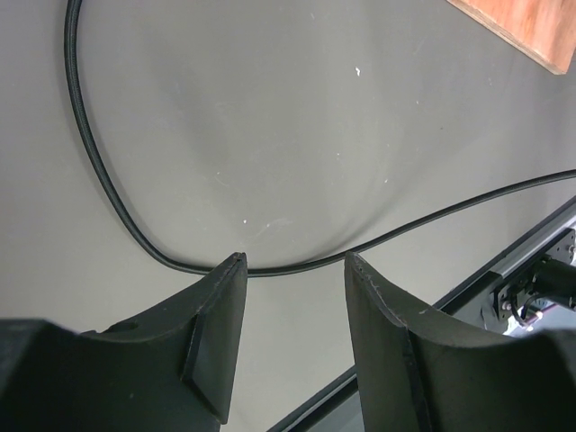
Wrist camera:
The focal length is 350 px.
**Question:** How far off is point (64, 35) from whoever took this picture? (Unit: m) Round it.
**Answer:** about 0.19 m

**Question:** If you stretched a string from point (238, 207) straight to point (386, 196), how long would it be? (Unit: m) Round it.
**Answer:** about 0.15 m

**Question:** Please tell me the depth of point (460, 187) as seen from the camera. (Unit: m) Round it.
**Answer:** about 0.39 m

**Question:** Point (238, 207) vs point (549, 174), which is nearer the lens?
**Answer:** point (238, 207)

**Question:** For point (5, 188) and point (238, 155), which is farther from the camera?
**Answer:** point (238, 155)

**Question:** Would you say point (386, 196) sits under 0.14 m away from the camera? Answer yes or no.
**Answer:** no

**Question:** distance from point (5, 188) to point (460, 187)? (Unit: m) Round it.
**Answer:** about 0.40 m

